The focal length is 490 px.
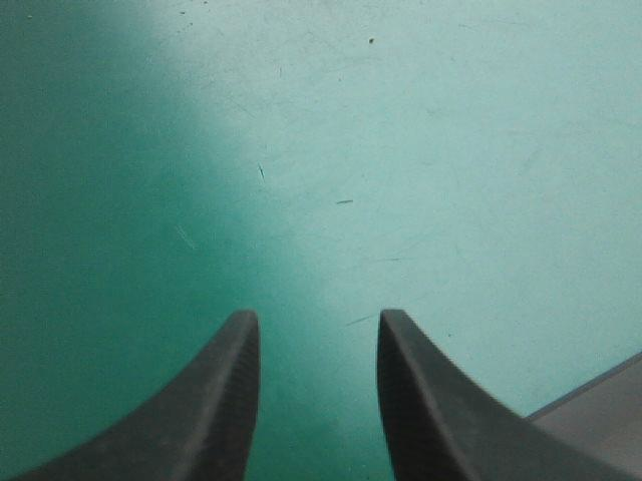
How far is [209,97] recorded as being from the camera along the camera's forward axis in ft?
0.995

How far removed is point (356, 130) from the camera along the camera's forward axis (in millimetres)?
284

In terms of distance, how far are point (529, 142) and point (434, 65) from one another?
0.234 ft

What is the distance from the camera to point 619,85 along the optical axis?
0.278 meters

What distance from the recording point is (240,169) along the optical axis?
283 millimetres

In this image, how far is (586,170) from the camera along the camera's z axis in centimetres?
26.1

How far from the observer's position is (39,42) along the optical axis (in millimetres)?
335

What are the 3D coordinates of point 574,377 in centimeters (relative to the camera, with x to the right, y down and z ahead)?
(11.6, 7.3, 22.6)

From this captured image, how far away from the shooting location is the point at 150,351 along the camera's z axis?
24.9 centimetres

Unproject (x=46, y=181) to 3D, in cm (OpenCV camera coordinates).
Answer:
(-15.8, -2.0, 29.3)

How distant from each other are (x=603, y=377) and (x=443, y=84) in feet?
0.562

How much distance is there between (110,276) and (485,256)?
0.195 meters

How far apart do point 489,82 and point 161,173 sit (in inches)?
7.71

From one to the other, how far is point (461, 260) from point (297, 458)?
12.2 centimetres

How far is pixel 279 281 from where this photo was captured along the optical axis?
10.07 inches

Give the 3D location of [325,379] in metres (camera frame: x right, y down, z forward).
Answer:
(0.004, 0.077, 0.235)

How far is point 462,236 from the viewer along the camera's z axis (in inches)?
10.02

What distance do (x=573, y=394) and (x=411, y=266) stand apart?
90 millimetres
